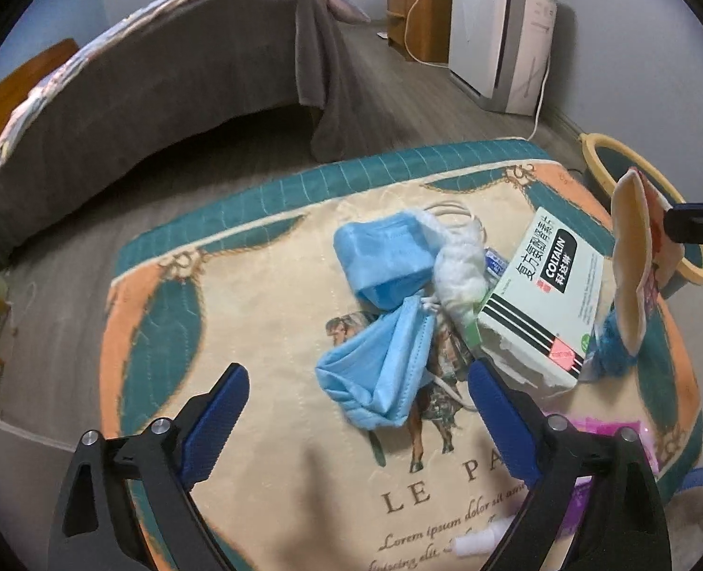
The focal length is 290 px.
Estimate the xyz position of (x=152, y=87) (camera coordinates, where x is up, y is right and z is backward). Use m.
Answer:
(0.467, -0.477, -0.439)

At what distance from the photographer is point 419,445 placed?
144 millimetres

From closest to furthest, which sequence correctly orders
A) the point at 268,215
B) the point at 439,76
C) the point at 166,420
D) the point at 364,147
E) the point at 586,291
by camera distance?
the point at 166,420, the point at 586,291, the point at 268,215, the point at 364,147, the point at 439,76

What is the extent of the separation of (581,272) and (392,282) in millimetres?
135

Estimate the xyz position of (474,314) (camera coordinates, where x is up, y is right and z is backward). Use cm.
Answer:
(-1.7, 7.2, -15.8)

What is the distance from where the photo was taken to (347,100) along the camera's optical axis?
64.1cm

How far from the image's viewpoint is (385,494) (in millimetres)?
130

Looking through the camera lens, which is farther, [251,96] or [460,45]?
[460,45]

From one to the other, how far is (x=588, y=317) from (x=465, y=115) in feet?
2.92

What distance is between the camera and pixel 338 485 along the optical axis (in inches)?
5.29

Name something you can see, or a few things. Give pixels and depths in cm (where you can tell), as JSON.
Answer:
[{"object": "small white tube", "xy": [477, 542]}, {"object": "white tissue wad", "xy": [458, 267], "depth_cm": 16.6}, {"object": "blue face mask", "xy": [383, 365], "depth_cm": 14.6}, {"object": "patterned mat", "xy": [264, 332], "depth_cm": 18.7}]

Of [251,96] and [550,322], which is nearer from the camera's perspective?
[550,322]

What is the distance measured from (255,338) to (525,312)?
16.8cm

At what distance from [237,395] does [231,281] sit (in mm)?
124

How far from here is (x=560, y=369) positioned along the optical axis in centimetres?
12.0

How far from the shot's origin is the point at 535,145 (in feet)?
0.90

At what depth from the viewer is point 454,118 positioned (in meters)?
0.76

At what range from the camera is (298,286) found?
20.3cm
